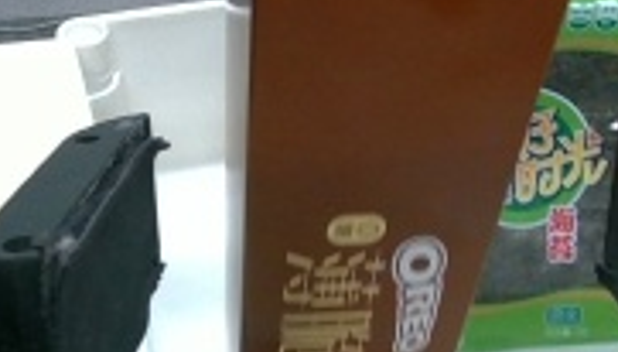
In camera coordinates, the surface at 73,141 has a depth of 3.6 inches.
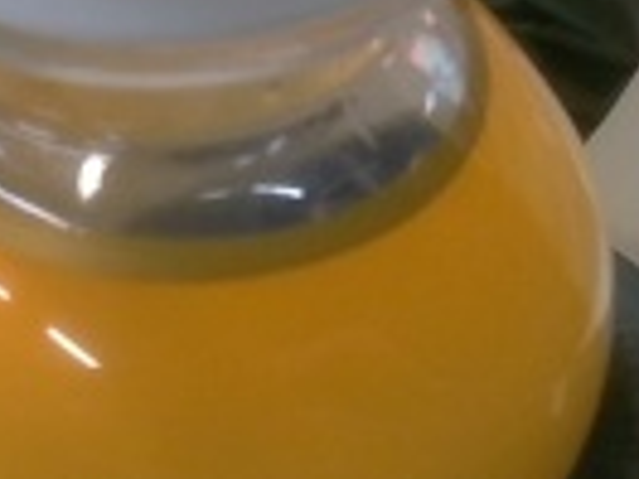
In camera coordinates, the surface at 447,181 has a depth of 2.7 inches.
